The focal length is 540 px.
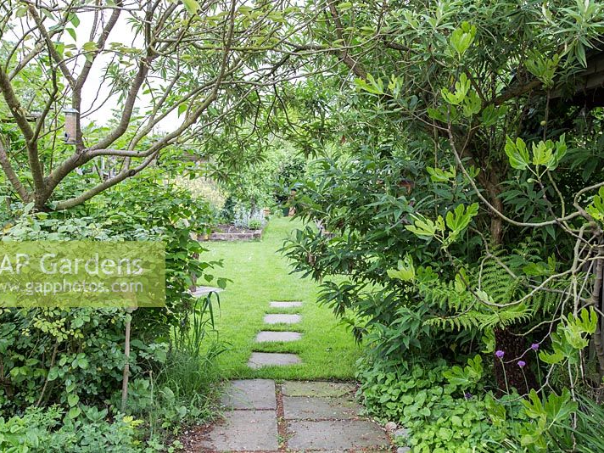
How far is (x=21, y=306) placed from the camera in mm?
2748

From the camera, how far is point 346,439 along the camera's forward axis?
122 inches

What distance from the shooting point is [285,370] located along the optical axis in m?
4.22

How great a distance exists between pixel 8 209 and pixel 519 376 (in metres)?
3.22

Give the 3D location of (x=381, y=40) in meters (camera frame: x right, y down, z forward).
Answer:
(0.47, -1.09, 3.15)

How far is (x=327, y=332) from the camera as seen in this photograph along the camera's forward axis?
5426 mm

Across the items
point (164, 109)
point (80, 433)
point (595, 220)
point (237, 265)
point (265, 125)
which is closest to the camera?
point (595, 220)

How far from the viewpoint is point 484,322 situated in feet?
8.39

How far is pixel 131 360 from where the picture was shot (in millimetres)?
3033

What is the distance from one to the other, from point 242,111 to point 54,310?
2.20m

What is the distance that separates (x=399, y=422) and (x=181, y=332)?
1.57 meters

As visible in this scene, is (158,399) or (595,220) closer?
(595,220)

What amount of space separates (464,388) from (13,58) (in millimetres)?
3457

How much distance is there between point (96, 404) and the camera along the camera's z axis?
309cm

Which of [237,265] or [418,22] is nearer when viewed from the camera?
[418,22]

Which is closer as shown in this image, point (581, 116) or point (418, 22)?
point (418, 22)

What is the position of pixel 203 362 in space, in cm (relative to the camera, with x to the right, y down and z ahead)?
(-66, 91, 358)

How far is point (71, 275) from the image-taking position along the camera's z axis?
279cm

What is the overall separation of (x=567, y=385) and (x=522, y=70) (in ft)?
5.70

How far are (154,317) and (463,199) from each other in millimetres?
2139

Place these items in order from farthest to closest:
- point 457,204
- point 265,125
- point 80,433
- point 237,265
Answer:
1. point 237,265
2. point 265,125
3. point 457,204
4. point 80,433

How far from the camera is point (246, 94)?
346cm

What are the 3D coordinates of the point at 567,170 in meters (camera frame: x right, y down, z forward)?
(1.60, -0.33, 3.23)
